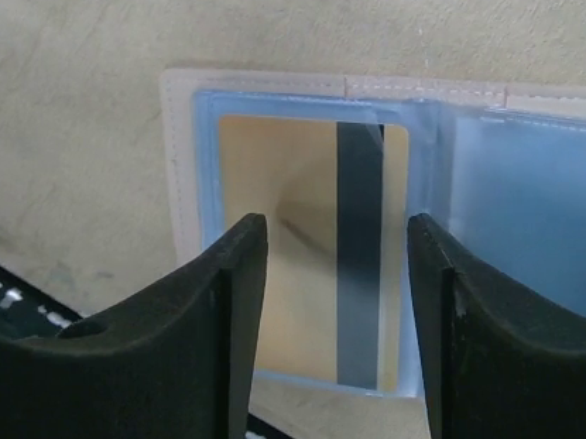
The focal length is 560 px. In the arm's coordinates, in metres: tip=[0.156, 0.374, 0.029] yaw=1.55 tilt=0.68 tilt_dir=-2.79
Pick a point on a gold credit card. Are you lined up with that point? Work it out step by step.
Gold credit card: pixel (290, 174)
Where the gripper would land if lowered straight down: (354, 204)
Offset right in the picture ≈ -0.020 m
Offset up in the picture ≈ 0.008 m
Picture right, in the arm's axes = (cos(yaw), sin(yaw)) = (cos(1.55), sin(1.55)) = (0.021, 1.000)
Picture up, in the arm's axes = (-sin(yaw), cos(yaw)) = (-1.000, 0.021)
Move = offset right × picture right + offset up × picture up = -0.020 × (0.021, 1.000) + 0.008 × (-1.000, 0.021) = (-0.008, -0.020) m
Goal = tip + move = (0.156, 0.374) + (-0.008, -0.020) = (0.148, 0.354) m
Distance to move = √((-0.008)² + (-0.020)²) = 0.022 m
Lined up (within 0.02 m)? 0.022 ≥ 0.02, so no
